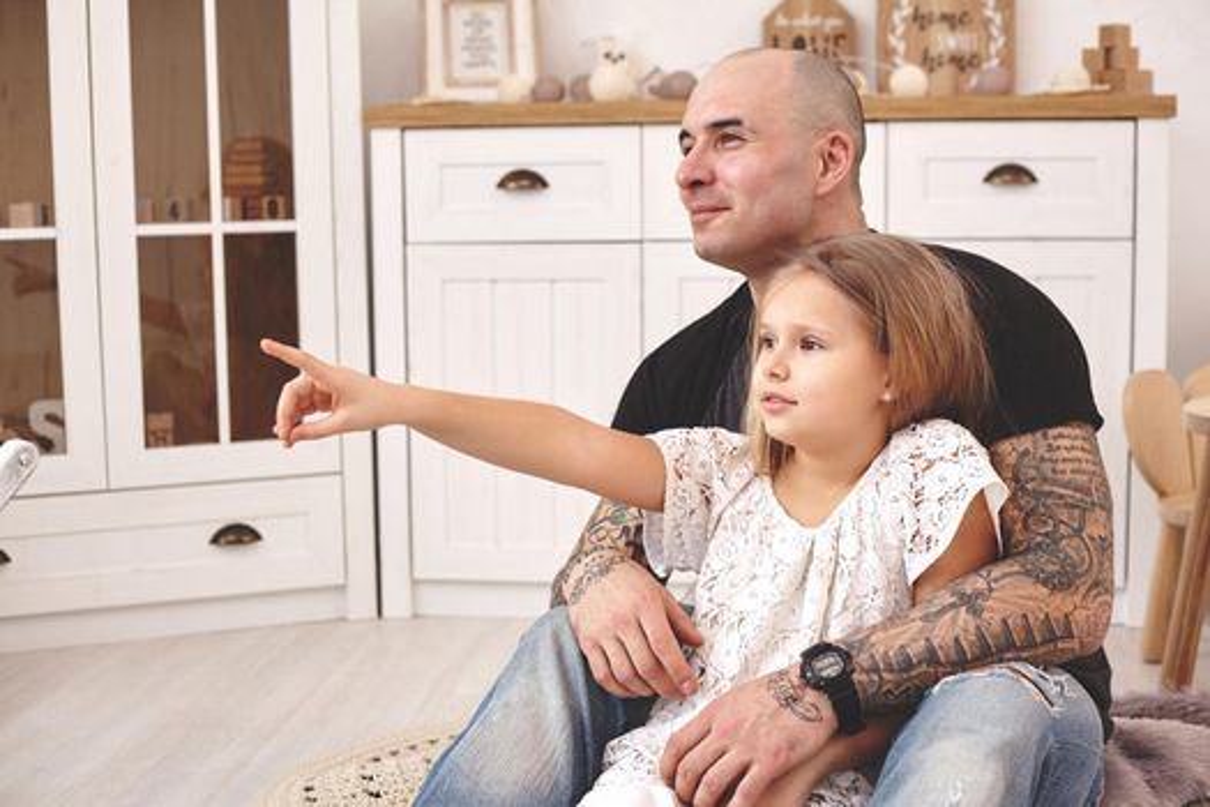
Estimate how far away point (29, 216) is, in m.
3.53
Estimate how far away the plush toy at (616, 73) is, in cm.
378.3
